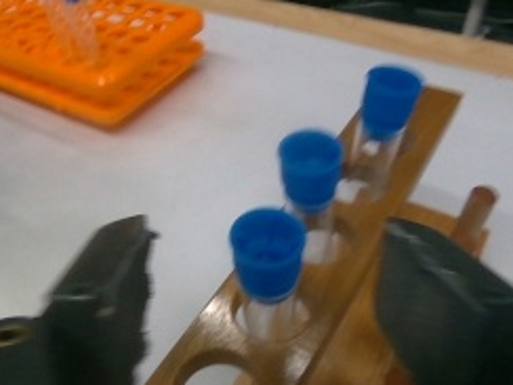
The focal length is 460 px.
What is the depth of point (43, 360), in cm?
6.2
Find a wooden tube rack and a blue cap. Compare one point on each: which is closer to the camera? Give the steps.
Wooden tube rack: pixel (331, 379), depth ~ 18.7 cm
Blue cap: pixel (265, 234), depth ~ 10.1 cm
Compare the depths: 10.1 < 18.7
Closer to the camera: blue cap
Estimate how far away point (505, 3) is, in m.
1.756
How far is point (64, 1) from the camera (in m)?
0.282
